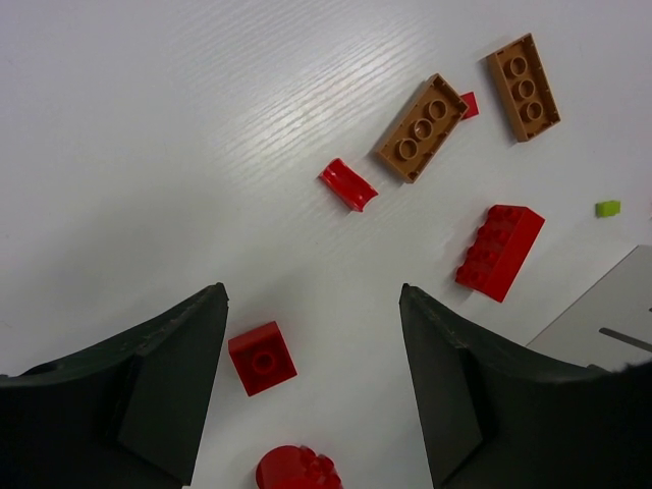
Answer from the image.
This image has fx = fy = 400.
Which side edge of the image does the long red brick @ (499, 252) manage to be nearer to than the small square red lego @ (263, 358), left or right?
Answer:
right
As seen from the camera, a string stretched from the long red brick @ (499, 252) to the gripper would run in which direction, left or right?
Answer:
left
If you convert top-origin pixel y to y-up coordinates using y' = height - y, which has the larger y', the long red brick @ (499, 252) or the small square red lego @ (263, 358)?
Answer:
the long red brick
